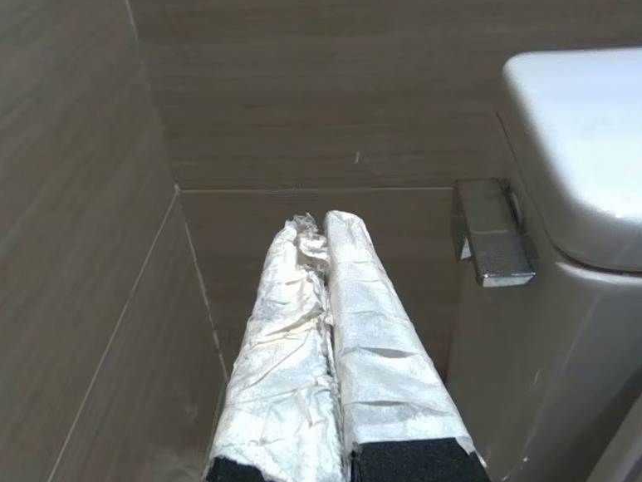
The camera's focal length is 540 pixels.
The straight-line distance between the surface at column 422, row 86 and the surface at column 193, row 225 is 28 cm.
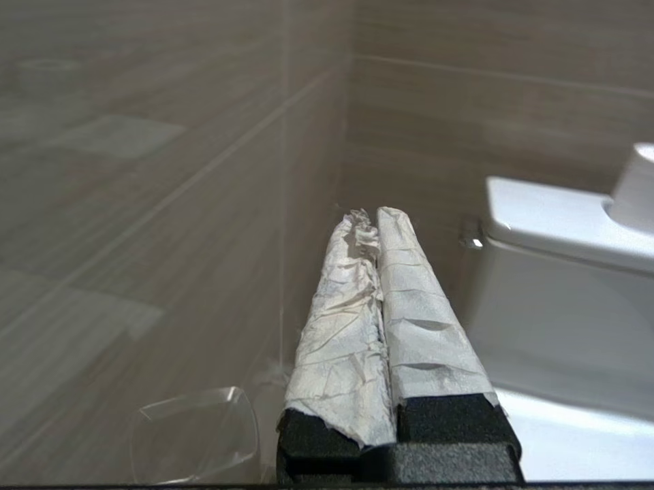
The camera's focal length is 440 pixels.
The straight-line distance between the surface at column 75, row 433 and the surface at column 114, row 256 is 11 cm.
